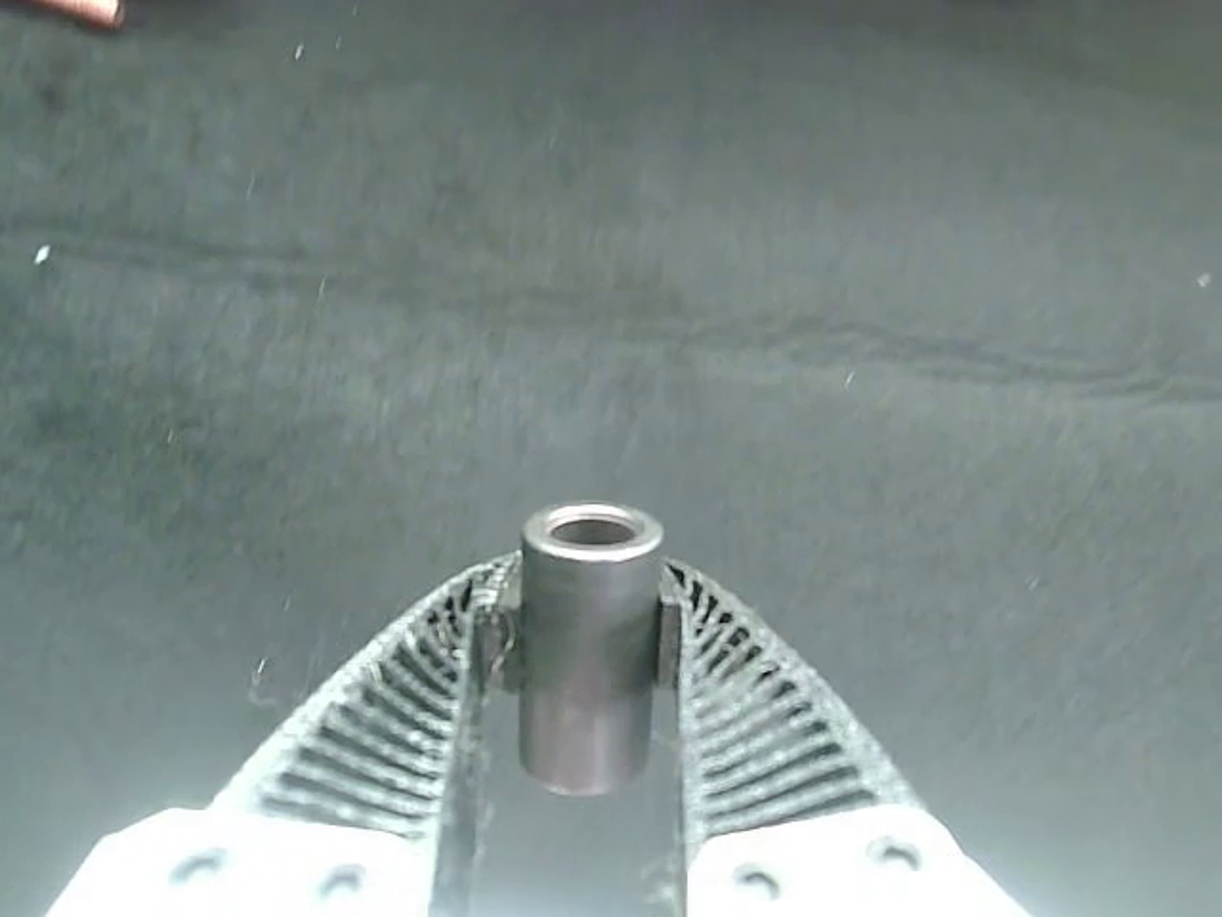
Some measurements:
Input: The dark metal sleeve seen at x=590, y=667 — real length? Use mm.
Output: 42 mm
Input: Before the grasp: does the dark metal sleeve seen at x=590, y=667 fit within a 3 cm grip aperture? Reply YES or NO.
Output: YES
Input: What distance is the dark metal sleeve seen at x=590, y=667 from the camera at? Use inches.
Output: 4.7 in
